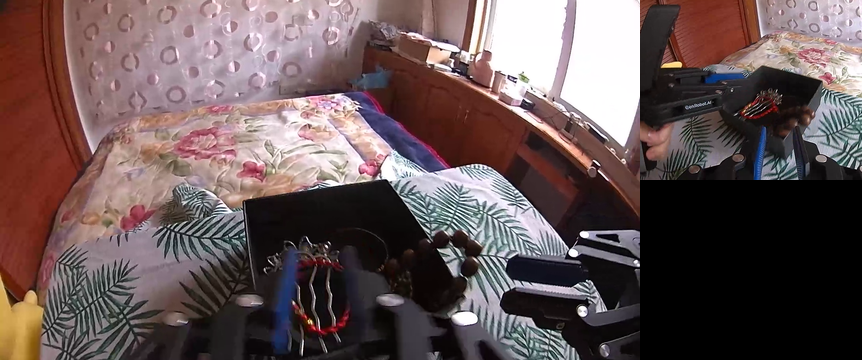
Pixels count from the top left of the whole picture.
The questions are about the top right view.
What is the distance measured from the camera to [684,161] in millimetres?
218

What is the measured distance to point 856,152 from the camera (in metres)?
0.154

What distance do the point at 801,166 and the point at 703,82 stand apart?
0.554ft

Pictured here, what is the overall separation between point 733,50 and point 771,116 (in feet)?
3.759

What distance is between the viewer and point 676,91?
0.130 meters

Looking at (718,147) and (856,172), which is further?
(718,147)

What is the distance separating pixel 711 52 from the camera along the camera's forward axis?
3.575 ft

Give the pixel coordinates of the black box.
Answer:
[813, 89]

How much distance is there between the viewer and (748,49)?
3.800 ft

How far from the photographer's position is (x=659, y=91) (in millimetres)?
121

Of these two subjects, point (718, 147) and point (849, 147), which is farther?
point (718, 147)

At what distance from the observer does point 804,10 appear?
167.8 cm

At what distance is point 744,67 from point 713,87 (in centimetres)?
78.8

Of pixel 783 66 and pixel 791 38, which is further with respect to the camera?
pixel 791 38

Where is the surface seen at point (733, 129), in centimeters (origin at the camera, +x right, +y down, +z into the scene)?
(-3.2, 7.0, 25.2)

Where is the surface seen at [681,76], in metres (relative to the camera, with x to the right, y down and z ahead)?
(-0.094, -0.018, 0.179)

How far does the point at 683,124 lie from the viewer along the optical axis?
11.54 inches

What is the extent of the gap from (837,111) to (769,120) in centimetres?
12.7
